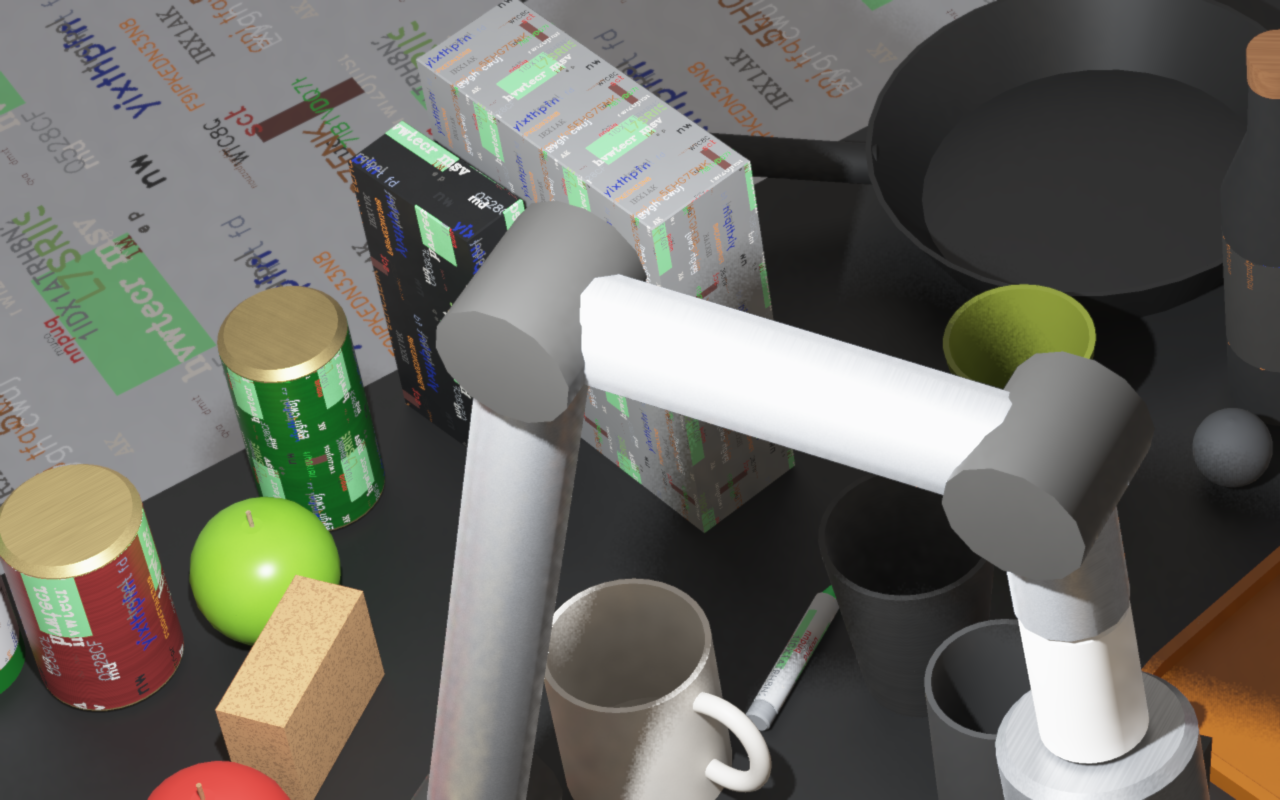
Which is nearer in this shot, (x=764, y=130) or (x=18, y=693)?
(x=18, y=693)

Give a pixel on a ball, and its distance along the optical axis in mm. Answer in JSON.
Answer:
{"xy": [1232, 447], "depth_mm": 2201}

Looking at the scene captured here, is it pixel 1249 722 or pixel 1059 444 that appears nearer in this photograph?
pixel 1059 444

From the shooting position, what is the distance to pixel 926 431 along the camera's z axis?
166.2 centimetres

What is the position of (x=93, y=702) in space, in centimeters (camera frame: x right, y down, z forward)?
(-27.2, 15.1, 221.3)

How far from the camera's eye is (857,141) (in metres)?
2.434

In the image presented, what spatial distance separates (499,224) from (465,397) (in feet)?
0.442

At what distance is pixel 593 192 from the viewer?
6.961 feet

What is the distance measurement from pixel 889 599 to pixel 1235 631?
19.6 centimetres

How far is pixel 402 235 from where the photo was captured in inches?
87.16

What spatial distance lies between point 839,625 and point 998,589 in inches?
3.19

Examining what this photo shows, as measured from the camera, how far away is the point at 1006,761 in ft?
5.773

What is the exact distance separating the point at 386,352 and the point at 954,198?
122.9cm

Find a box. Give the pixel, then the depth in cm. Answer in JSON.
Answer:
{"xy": [302, 686], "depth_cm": 213.1}

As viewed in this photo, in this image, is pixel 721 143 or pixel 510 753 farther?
pixel 721 143

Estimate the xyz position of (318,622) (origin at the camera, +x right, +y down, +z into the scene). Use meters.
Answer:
(-0.156, 0.108, 2.157)

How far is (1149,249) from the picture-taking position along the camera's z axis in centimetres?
234.4

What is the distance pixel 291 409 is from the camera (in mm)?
2213

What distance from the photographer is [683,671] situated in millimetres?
2155
